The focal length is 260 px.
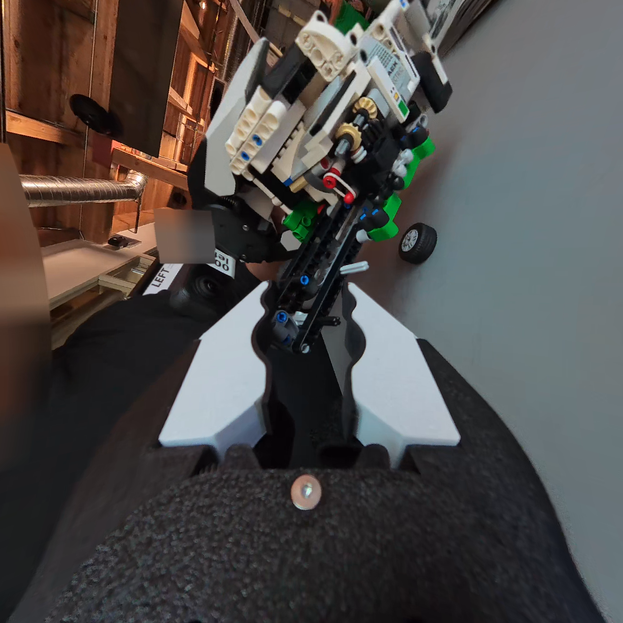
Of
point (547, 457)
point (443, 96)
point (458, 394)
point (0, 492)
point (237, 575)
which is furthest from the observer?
point (0, 492)

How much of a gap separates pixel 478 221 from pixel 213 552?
7.72 inches

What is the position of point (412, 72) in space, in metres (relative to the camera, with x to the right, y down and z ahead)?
(0.056, -0.133, 0.146)

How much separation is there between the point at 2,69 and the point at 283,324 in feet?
11.415

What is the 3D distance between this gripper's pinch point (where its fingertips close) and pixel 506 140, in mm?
152

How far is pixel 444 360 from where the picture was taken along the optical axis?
0.276 feet

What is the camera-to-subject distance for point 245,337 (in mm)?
94

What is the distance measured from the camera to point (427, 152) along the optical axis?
0.160 metres

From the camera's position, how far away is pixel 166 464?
0.058 metres

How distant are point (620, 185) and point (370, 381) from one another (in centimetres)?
12.7

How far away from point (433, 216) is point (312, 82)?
0.128 metres

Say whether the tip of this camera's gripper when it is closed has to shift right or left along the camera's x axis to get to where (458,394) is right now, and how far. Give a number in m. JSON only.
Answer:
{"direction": "right", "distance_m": 0.042}

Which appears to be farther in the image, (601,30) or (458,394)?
(601,30)

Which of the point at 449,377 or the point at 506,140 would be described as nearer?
the point at 449,377

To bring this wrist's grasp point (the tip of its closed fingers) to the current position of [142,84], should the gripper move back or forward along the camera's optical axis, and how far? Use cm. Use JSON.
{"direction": "forward", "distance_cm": 310.7}

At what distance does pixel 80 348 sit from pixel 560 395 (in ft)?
1.365

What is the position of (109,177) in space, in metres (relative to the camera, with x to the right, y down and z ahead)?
(-2.782, -1.840, 3.594)

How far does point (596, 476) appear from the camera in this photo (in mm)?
86

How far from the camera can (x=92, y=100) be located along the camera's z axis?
293.4 cm

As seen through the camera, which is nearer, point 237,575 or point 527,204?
point 237,575

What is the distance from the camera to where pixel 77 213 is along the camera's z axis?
3532 millimetres

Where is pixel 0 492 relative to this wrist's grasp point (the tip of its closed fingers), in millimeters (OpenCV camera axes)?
(-248, 159, 57)

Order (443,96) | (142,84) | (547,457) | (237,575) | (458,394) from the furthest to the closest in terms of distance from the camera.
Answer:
(142,84) → (443,96) → (547,457) → (458,394) → (237,575)

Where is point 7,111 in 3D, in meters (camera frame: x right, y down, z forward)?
(-2.961, -1.954, 2.549)

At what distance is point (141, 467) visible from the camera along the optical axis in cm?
5.7

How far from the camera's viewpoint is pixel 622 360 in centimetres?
8.8

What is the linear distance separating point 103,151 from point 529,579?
4.743 m
